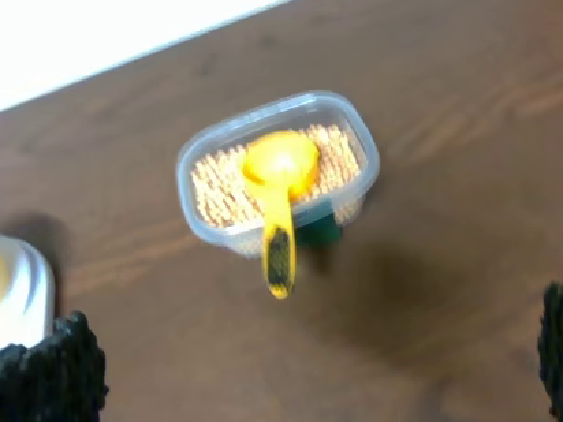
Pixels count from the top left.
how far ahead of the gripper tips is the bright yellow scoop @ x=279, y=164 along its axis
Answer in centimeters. 27.9 centimeters
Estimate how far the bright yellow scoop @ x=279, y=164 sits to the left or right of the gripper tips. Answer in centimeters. left by 2.3 centimeters
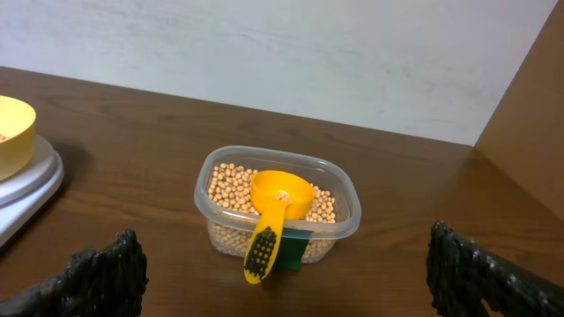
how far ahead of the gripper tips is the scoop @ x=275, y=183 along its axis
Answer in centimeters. 20.0 centimeters
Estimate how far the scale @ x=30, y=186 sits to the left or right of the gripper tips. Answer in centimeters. left by 23.7 centimeters
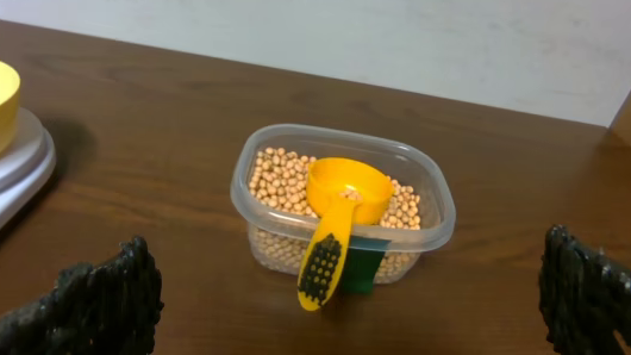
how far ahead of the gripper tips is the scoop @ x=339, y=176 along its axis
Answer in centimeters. 19.8 centimeters
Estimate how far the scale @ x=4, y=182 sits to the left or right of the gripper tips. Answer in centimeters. left by 23.6 centimeters
